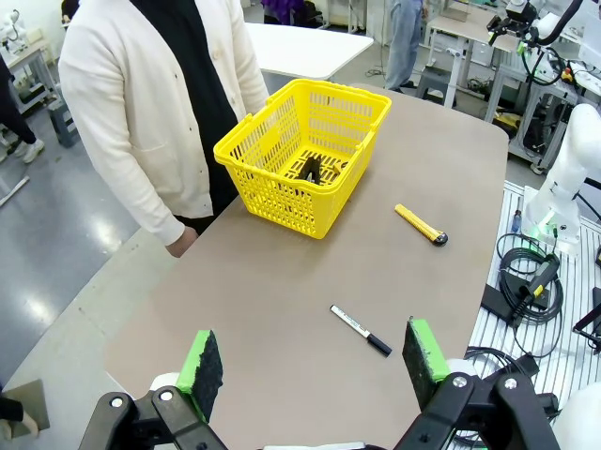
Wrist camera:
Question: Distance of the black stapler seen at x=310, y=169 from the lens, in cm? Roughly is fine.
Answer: Approximately 80 centimeters.

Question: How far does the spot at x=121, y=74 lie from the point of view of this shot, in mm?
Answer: Approximately 506 millimeters.

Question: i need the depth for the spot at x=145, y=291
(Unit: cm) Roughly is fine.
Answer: Approximately 168 centimeters.

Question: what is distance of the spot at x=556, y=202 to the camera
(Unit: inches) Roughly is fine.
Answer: Approximately 31 inches.

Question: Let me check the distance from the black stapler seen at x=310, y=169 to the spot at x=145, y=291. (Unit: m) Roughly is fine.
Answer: Approximately 1.31 meters.

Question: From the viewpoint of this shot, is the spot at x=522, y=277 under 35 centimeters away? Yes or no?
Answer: No.

